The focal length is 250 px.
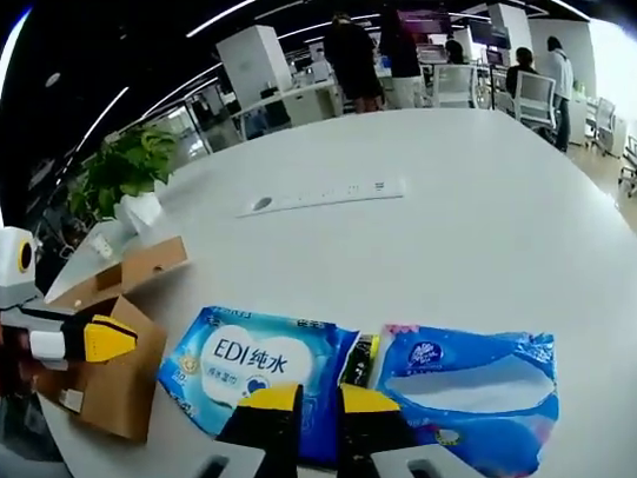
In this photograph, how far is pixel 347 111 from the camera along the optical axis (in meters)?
2.656

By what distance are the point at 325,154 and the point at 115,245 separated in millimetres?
739

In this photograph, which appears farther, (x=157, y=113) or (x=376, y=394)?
(x=157, y=113)

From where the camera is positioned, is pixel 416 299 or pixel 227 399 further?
pixel 416 299

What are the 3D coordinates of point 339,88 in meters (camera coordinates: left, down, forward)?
(-0.234, -1.699, 2.429)

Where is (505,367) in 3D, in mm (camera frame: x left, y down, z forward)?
(-105, 68, 95)

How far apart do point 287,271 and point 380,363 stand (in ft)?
0.594

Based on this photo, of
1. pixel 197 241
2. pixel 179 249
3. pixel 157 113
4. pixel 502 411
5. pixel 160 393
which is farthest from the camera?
pixel 157 113

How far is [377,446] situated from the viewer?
5.4cm

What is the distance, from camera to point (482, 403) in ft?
0.295

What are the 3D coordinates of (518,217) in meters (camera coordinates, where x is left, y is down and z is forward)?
(-0.267, -0.039, 0.255)

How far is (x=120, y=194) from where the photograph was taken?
49.5 cm

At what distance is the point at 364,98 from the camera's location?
2359 millimetres

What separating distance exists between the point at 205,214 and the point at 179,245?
0.182 metres

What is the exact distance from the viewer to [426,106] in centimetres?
215.1

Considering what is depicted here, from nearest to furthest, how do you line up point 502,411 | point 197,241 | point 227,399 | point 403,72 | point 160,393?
point 502,411 → point 227,399 → point 160,393 → point 197,241 → point 403,72

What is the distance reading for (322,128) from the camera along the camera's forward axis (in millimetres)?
789

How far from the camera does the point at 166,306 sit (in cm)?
31.5

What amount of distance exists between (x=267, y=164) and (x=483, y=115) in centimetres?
69.5

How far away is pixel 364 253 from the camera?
28.4cm

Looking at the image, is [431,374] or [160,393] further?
[160,393]

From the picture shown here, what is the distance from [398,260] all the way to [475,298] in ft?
0.307

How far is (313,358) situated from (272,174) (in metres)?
0.475
